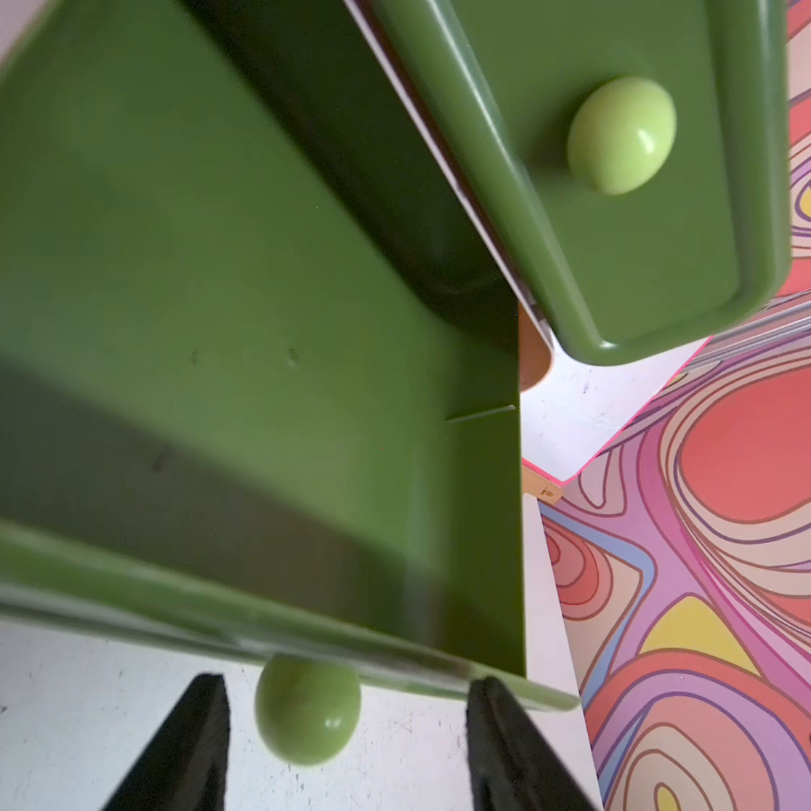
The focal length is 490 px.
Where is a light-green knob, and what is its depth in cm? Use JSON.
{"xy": [628, 122], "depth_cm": 11.3}
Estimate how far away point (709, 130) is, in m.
0.12
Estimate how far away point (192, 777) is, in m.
0.07
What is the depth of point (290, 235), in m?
0.16
